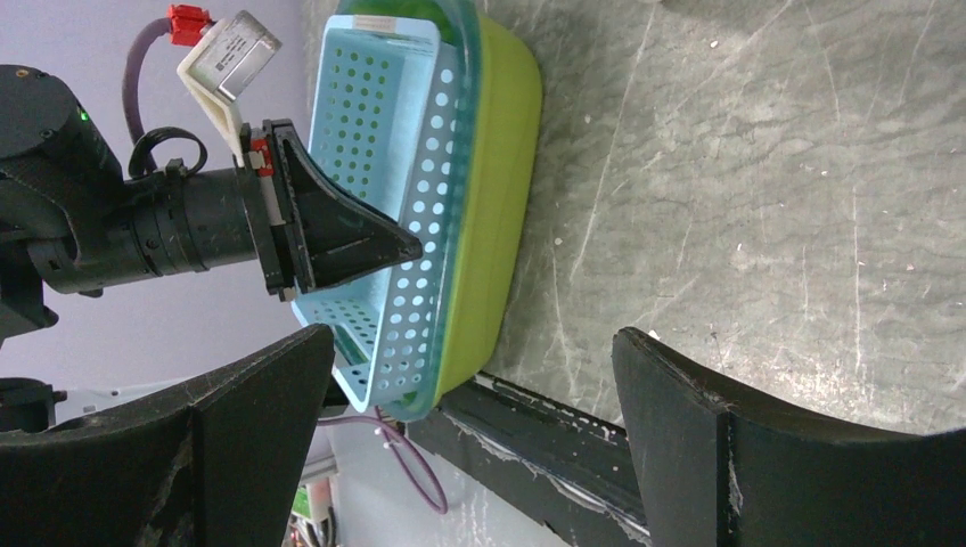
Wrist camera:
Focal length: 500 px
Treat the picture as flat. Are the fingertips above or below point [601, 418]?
above

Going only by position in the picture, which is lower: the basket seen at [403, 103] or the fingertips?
the fingertips

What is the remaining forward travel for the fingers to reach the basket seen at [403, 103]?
0.403 m

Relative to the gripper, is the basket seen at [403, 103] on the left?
yes

